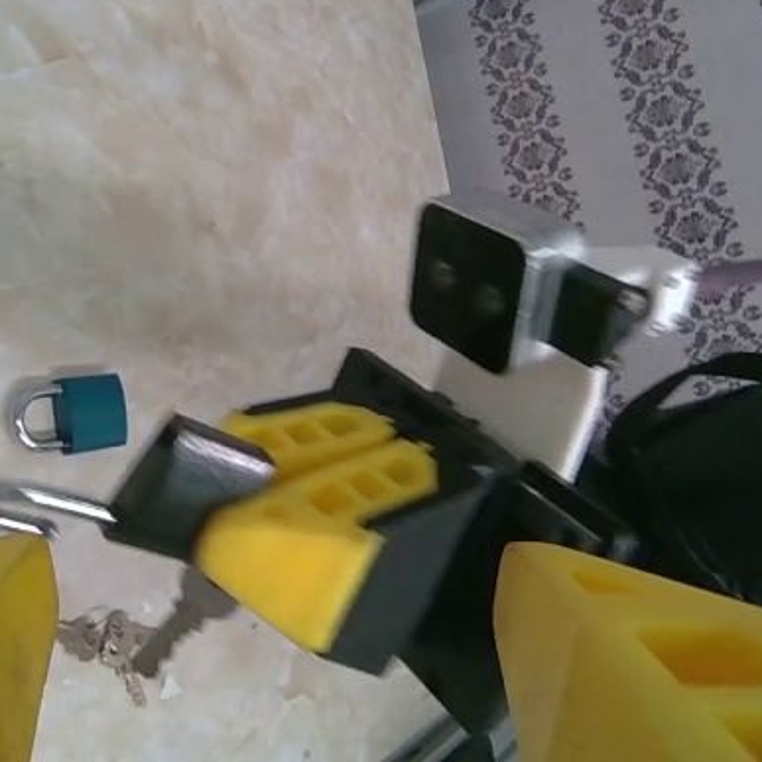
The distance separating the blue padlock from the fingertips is 301 mm.
